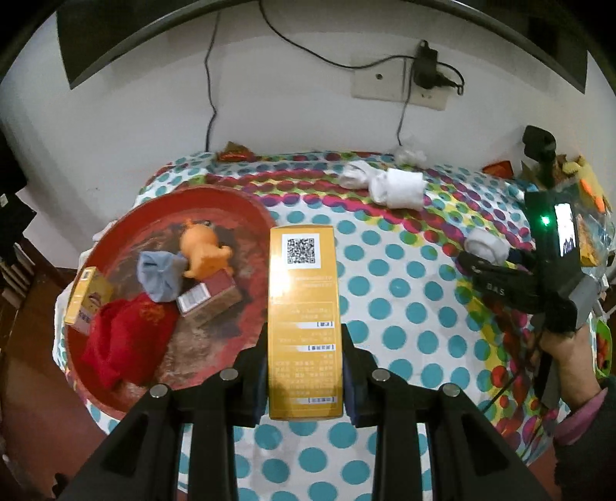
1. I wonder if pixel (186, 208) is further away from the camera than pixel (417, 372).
Yes.
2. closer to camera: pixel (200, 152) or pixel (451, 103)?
Pixel (451, 103).
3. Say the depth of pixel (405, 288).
24 cm.
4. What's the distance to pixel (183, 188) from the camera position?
32 cm.
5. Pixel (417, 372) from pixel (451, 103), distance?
43 cm.
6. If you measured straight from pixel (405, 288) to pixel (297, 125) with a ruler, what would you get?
33 cm.
